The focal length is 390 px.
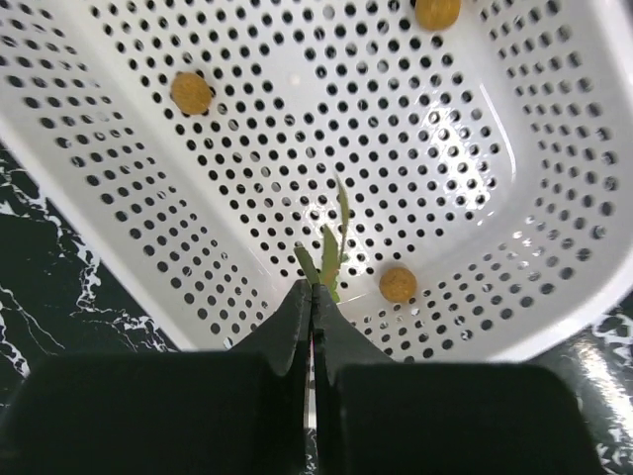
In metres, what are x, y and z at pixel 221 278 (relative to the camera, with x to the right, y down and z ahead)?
(-0.062, 0.024, 0.249)

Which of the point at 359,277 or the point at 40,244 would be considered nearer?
the point at 359,277

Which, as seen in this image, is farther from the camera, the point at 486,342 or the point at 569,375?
the point at 569,375

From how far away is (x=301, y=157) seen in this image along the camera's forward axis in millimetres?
248

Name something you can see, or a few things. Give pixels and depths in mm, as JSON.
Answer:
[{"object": "basket floor", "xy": [298, 148], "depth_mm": 246}]

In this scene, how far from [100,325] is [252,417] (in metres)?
0.34

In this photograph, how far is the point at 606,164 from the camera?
170 millimetres

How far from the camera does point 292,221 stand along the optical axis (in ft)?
0.86

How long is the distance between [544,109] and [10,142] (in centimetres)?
26.5

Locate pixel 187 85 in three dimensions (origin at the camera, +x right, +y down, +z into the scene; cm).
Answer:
(-7.6, -9.1, 22.4)

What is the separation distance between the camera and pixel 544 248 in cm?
20.7

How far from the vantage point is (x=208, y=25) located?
0.23 metres

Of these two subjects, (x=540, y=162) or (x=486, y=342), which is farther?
(x=540, y=162)

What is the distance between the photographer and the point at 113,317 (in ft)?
1.02

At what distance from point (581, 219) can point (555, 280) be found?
3.3 cm

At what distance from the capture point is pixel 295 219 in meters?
0.26

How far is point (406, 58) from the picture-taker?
0.22 metres

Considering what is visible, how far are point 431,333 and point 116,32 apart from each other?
0.26 m
